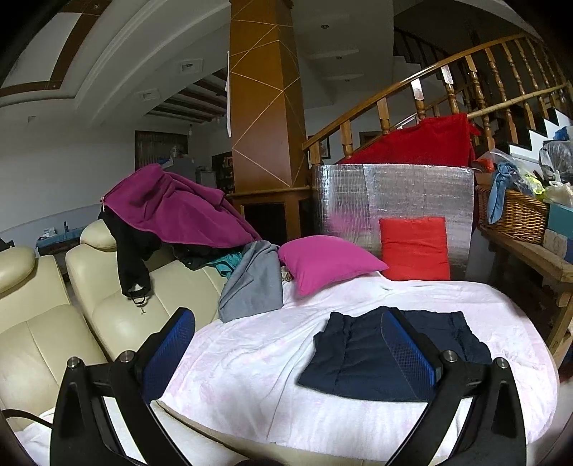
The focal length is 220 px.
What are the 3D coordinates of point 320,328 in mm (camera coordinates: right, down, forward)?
(108, 262, 647)

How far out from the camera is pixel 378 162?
1.08 metres

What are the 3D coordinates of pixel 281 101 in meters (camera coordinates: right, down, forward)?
(-0.027, -0.771, 0.996)

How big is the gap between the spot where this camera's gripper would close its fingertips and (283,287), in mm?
804

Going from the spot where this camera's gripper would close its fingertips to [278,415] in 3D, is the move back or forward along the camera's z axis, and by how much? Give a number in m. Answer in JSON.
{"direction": "forward", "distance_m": 0.229}

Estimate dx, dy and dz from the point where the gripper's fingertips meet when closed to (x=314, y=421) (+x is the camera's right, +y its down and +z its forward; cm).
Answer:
(5.8, 32.2, 20.5)

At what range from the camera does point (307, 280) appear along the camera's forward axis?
779 mm

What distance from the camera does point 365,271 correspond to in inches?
32.89

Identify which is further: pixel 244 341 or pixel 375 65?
pixel 375 65

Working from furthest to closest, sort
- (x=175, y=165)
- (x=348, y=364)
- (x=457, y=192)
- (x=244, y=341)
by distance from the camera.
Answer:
(x=175, y=165)
(x=457, y=192)
(x=244, y=341)
(x=348, y=364)

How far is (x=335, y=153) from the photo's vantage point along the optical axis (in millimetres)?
3924

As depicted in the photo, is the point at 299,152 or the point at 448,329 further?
the point at 299,152

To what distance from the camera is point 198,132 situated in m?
4.43

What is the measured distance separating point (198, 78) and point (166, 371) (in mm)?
3439

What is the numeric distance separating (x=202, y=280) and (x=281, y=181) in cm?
64.7

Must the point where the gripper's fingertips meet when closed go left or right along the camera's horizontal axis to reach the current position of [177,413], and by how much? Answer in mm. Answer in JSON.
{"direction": "left", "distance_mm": 253}

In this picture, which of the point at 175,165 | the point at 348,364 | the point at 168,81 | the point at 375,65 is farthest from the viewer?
the point at 175,165

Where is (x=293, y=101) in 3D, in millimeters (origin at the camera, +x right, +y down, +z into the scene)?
(40, -843, 1091)

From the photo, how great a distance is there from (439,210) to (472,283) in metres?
0.45

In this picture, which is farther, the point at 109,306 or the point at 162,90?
the point at 162,90

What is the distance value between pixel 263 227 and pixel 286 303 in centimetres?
52.4

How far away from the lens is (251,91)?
1035mm

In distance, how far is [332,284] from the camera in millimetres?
867

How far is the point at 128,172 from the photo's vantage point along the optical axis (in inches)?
118.49

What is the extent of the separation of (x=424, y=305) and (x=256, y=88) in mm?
1356

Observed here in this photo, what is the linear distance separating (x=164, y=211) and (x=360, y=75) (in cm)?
400.6

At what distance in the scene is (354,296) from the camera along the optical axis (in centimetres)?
82.2
